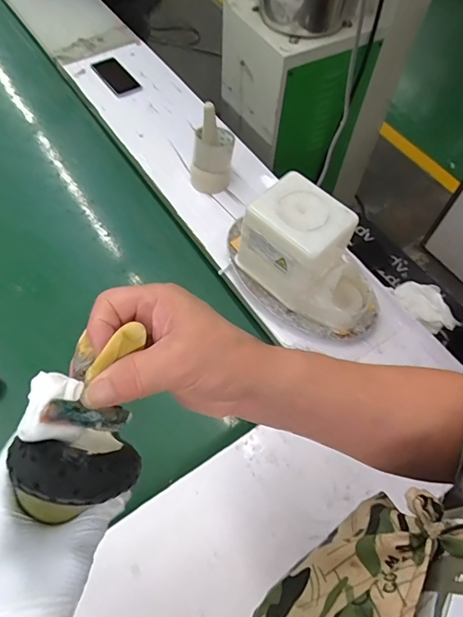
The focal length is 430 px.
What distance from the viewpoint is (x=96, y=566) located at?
584mm

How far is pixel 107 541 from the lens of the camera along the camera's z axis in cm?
60.3

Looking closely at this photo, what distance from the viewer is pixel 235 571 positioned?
1.950 ft

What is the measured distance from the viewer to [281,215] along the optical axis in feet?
2.246

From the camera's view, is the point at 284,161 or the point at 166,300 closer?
the point at 166,300

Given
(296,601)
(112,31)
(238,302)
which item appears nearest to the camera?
(296,601)

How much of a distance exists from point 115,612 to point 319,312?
53.9 centimetres

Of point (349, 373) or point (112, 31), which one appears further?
point (112, 31)

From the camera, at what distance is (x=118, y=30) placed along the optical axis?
123.9 cm

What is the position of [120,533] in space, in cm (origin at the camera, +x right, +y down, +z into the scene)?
(-15.8, 31.9, 60.9)

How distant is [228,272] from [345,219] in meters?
0.253

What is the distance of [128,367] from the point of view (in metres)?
0.254

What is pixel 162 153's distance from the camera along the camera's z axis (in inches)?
39.89

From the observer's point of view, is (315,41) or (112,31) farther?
(112,31)

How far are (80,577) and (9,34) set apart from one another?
5.197 feet

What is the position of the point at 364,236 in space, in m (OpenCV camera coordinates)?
(0.320, -0.173, 1.027)

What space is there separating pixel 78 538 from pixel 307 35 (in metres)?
1.136

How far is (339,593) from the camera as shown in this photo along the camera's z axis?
0.972 ft

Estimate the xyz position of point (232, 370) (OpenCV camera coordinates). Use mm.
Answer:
(1, 37, 258)

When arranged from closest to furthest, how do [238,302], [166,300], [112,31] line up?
[166,300], [238,302], [112,31]

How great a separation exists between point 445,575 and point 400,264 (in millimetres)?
828

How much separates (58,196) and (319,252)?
66.9 centimetres

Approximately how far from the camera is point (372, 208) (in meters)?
1.944
